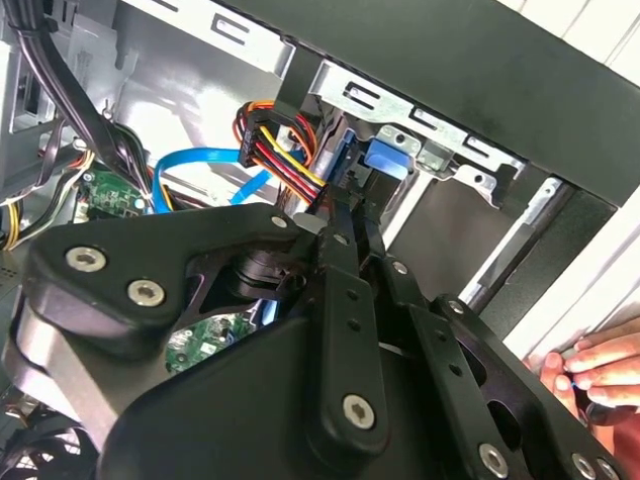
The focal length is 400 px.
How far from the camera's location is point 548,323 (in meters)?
0.395

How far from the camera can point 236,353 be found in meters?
0.074

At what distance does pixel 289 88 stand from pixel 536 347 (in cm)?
39.4

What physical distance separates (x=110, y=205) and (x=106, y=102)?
0.344 feet

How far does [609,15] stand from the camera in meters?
0.281

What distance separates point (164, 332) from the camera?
70mm

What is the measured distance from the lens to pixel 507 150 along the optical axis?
142 millimetres

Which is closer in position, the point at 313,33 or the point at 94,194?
the point at 313,33

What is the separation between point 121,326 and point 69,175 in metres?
0.288

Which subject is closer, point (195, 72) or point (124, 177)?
point (124, 177)

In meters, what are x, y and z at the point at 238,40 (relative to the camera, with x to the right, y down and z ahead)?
(-0.026, -0.064, 0.128)

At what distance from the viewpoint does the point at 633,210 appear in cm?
34.0

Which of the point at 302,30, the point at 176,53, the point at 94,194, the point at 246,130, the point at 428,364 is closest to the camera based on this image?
the point at 428,364

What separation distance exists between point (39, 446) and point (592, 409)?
49.8cm

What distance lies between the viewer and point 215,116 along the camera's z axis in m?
0.305

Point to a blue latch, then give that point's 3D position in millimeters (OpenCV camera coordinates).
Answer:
(389, 157), at (27, -32, 153)

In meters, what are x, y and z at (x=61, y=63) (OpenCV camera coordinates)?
(-0.112, -0.076, 0.170)

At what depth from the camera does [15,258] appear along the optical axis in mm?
323
